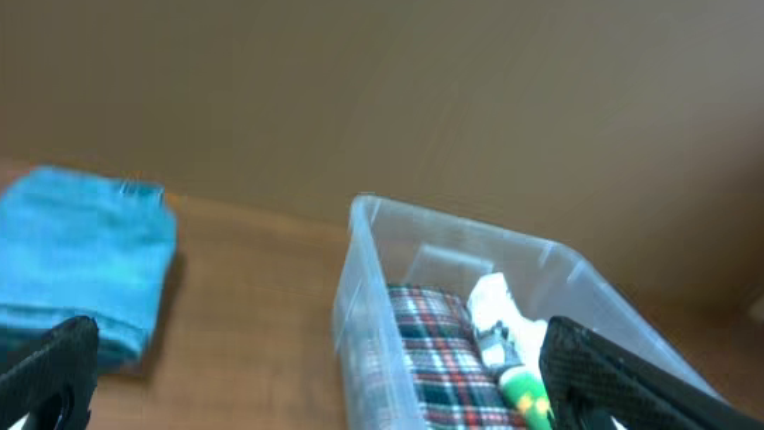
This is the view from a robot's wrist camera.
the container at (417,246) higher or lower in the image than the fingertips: higher
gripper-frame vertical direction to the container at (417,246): down
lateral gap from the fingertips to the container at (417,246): right by 4.1 in
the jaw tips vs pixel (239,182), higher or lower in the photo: lower
